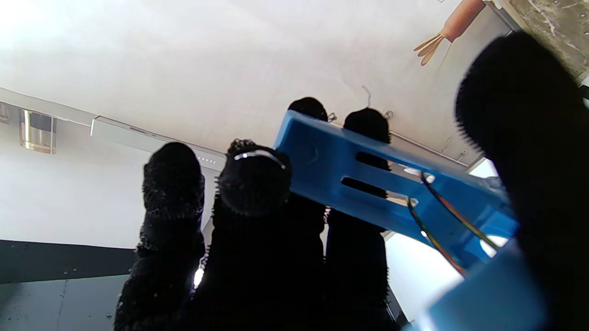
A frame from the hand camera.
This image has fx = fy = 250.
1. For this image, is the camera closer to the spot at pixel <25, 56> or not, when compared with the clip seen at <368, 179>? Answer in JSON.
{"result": false}
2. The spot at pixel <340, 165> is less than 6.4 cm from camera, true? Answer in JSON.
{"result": false}
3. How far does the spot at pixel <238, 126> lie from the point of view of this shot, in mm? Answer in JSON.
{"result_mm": 662}
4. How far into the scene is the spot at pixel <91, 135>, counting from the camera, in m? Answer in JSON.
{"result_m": 0.603}
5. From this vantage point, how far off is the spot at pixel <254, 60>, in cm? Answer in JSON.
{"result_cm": 56.8}
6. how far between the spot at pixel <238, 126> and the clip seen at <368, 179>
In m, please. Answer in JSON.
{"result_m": 0.592}
